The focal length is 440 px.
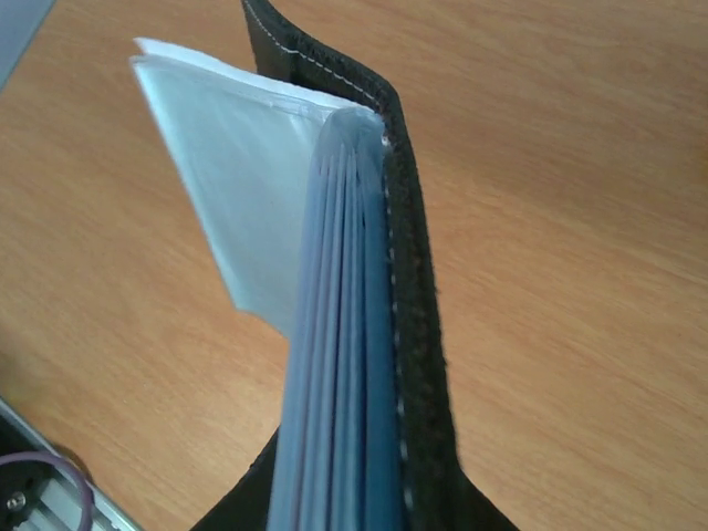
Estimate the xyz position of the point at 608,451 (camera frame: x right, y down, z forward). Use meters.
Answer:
(0.175, 0.128, 0.292)

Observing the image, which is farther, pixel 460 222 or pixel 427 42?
pixel 427 42

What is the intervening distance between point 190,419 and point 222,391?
38 millimetres

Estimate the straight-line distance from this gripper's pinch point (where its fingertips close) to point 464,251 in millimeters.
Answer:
263

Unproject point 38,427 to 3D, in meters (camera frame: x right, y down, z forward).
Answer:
(-0.295, 0.156, 0.406)

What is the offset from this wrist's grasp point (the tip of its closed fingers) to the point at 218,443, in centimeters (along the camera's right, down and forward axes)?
(-11.1, 11.7, 26.5)

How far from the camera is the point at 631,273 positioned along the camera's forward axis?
30.8 centimetres

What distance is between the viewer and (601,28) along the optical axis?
0.34 meters

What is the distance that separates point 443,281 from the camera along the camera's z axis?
34.0 cm

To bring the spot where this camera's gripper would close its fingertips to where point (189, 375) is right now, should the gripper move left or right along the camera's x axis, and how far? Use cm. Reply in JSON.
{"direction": "left", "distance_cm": 14.1}

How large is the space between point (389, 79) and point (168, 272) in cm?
26.6

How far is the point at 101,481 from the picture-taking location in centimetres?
38.0

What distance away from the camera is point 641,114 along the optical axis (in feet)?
1.07

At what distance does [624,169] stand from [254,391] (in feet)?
1.10

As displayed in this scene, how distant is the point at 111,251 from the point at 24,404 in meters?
0.17

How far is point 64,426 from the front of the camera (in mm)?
399

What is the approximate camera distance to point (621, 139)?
0.33m

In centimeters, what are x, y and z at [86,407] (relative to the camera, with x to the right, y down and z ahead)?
(-24.4, 13.4, 39.8)

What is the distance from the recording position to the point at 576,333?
0.31m

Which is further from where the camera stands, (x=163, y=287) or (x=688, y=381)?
(x=163, y=287)

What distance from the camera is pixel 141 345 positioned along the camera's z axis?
39.5cm

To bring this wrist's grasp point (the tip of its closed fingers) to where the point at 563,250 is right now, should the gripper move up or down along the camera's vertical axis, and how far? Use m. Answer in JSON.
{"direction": "up", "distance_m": 0.043}

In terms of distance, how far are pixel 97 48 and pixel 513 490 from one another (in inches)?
23.06

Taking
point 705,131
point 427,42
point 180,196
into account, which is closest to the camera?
point 705,131

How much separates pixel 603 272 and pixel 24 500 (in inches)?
20.39

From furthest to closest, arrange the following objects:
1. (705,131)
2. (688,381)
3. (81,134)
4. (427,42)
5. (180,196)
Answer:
(81,134) → (180,196) → (427,42) → (705,131) → (688,381)

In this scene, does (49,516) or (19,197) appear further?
(19,197)
